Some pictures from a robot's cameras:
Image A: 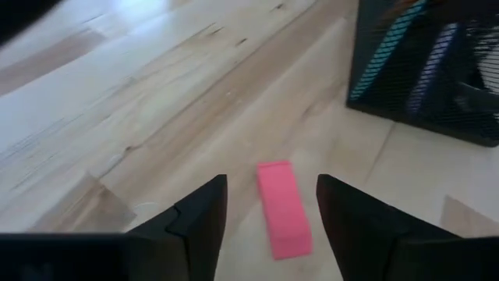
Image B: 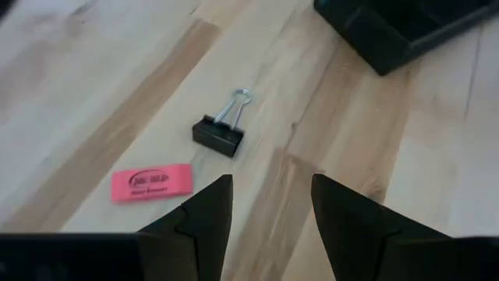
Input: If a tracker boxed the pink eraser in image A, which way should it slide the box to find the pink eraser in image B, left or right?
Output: left
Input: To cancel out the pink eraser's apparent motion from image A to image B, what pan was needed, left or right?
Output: left
